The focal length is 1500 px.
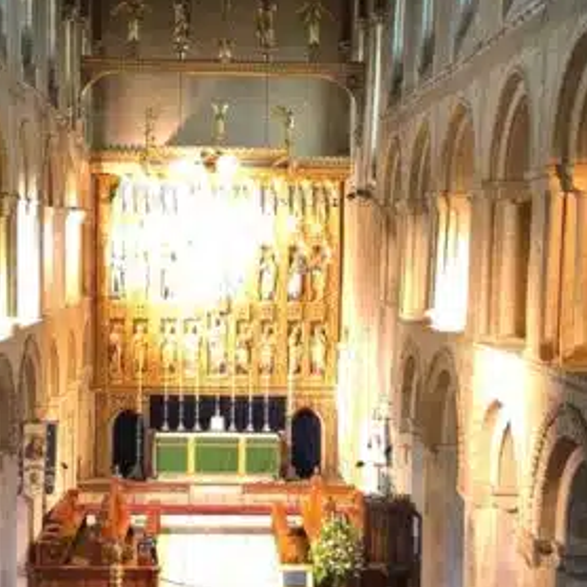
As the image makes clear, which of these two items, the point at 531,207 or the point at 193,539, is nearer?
the point at 531,207

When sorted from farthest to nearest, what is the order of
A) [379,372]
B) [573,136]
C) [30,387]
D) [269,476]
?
[269,476] > [379,372] > [30,387] > [573,136]

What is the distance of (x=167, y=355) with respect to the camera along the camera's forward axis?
1479 inches

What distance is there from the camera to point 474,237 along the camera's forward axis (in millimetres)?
20247

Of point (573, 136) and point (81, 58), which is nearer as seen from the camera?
point (573, 136)

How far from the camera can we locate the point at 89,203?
37.0 meters

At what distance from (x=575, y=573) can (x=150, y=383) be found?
870 inches

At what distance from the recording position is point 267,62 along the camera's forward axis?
36.7 m

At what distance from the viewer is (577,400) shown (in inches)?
610

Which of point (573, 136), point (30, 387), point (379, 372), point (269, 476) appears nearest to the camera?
point (573, 136)

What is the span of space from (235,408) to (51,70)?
1178 centimetres

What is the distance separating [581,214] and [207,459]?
70.6 ft

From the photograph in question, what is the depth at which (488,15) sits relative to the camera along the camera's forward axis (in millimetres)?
20561

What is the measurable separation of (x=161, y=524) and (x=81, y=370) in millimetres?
4238

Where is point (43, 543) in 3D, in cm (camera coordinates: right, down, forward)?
(-467, 467, 2798)

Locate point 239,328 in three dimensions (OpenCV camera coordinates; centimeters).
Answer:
(-135, 87, 3760)

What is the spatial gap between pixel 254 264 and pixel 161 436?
4.83 m

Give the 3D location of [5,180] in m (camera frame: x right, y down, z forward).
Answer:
(-4.48, -1.75, 23.28)

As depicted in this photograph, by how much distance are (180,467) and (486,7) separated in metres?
18.7

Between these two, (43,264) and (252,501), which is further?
(252,501)

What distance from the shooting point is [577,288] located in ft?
55.1

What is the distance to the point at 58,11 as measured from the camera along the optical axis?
30680 mm

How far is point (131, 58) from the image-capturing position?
37074 millimetres
